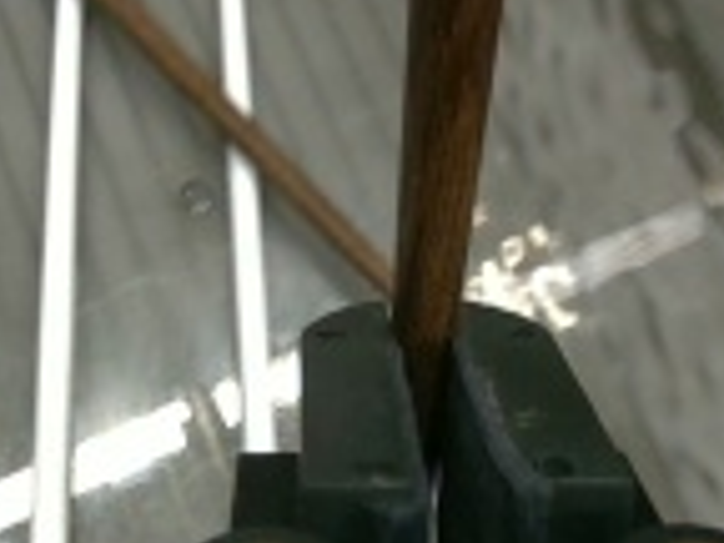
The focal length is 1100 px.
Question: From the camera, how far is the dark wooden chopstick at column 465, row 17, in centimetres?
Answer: 7.7cm

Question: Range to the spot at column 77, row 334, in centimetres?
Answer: 22.3cm

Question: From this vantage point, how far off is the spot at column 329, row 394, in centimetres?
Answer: 9.1cm

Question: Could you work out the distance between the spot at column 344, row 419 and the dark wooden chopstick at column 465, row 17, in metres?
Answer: 0.032m

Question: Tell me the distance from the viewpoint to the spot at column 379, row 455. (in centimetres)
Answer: 8.1cm

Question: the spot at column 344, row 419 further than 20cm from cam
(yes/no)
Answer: no

